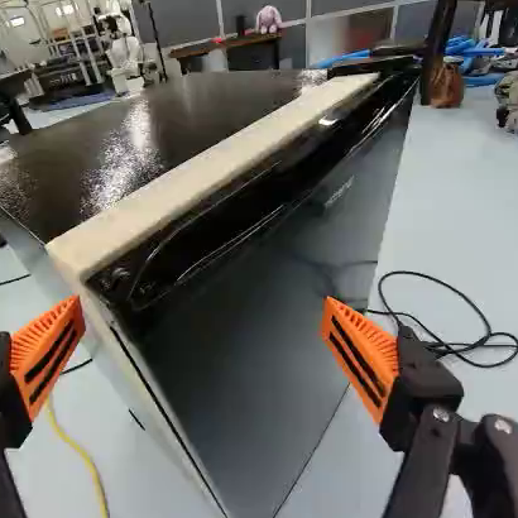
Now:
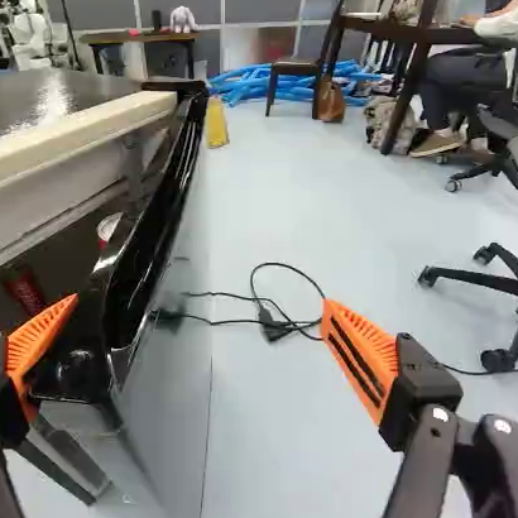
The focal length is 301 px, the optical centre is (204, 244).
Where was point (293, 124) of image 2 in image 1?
hidden
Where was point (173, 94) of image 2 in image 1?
[376, 75]
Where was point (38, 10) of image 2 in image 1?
[132, 33]
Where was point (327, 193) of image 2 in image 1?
[458, 189]
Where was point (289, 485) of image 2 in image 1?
out of view
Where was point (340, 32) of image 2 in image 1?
[452, 5]
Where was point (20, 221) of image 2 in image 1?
hidden
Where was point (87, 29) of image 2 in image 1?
[173, 45]
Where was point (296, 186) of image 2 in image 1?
[415, 182]
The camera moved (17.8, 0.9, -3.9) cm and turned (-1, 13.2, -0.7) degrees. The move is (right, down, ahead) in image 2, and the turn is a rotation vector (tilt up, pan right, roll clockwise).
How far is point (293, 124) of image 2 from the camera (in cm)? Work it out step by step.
Same point in image 1: hidden, so can't triangulate
Depth ≈ 268.1 cm
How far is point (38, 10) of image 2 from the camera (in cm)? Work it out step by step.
Same point in image 1: (132, 33)
Lens distortion: too large to triangulate
Depth ≈ 227.2 cm
